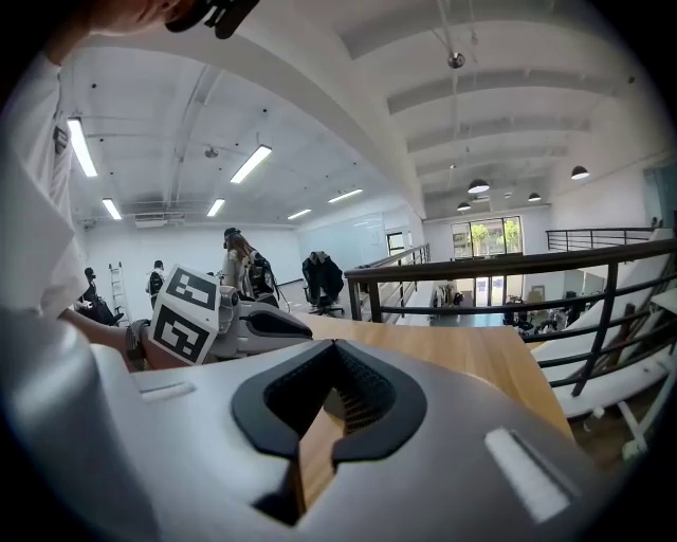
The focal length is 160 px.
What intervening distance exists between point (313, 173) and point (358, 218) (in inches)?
69.66

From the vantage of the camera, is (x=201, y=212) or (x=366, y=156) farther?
(x=201, y=212)

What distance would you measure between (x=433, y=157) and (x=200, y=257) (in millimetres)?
6335

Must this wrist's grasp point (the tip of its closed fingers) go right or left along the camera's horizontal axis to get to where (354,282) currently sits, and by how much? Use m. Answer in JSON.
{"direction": "right", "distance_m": 0.075}

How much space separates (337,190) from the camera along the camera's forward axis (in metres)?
4.428

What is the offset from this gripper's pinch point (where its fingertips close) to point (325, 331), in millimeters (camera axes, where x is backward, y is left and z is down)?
(-556, 63, 215)

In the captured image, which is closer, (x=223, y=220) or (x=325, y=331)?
(x=325, y=331)

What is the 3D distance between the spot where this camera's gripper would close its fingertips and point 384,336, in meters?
0.527

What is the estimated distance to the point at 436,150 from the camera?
2.693 meters

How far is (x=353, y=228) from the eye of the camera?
4588 mm

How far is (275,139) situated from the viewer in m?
2.040

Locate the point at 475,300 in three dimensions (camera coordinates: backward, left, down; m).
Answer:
(-4.777, -4.846, 1.105)

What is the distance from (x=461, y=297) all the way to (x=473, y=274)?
5.865 meters

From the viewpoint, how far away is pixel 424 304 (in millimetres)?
2129

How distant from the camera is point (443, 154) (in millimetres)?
2784

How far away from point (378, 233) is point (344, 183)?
1.680 metres

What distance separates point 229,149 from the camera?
6.042 feet

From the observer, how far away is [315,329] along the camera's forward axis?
0.698m

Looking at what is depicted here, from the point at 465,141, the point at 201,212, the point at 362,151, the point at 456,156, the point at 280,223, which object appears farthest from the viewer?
the point at 280,223

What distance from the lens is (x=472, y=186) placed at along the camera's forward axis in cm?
219.1

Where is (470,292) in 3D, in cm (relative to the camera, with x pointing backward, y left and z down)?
(-498.8, -475.9, 85.5)

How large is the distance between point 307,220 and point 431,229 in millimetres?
4208

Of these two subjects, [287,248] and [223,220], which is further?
[287,248]

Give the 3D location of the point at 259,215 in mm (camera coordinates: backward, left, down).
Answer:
(-4684, 2626, -1740)

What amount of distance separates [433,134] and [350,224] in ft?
9.970

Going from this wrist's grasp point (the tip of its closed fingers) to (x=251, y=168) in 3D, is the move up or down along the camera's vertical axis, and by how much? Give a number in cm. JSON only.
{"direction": "up", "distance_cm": 138.2}

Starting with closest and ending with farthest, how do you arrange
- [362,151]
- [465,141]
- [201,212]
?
[362,151] → [465,141] → [201,212]
